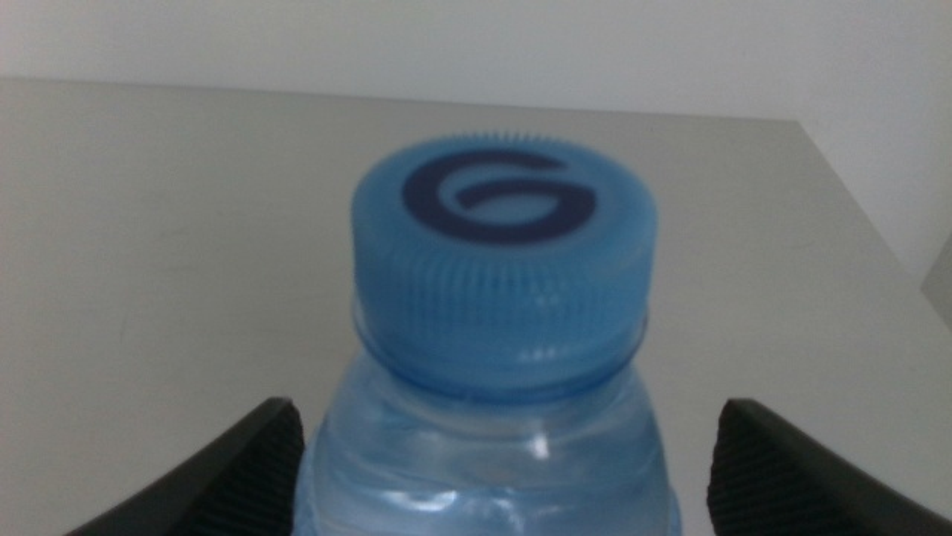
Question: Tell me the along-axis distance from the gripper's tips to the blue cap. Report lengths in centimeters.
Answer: Approximately 24.3 cm

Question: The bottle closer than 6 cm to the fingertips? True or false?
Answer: False

